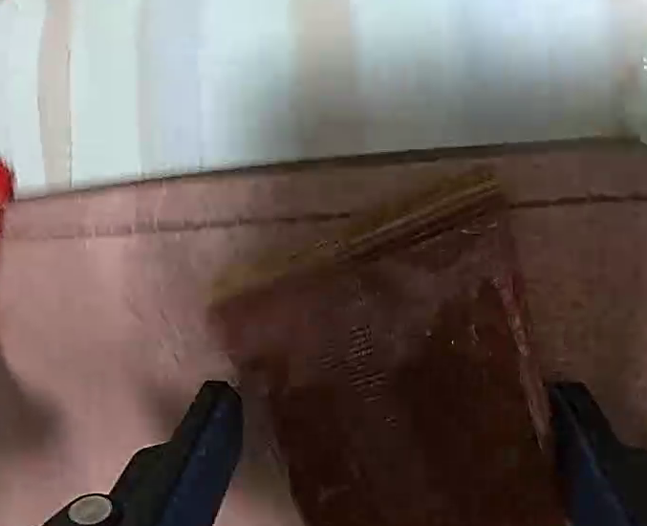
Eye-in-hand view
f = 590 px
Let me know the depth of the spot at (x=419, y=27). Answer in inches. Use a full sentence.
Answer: The camera is separated from the spot at (x=419, y=27) by 4.0 inches.
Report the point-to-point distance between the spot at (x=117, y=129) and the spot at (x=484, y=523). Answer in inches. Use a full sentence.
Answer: From the spot at (x=117, y=129) to the spot at (x=484, y=523) it is 4.6 inches.
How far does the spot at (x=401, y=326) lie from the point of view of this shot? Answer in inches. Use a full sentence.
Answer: Looking through the camera, the spot at (x=401, y=326) is about 3.8 inches away.
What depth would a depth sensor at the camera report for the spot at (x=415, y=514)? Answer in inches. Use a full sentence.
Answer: The spot at (x=415, y=514) is at a depth of 4.0 inches.
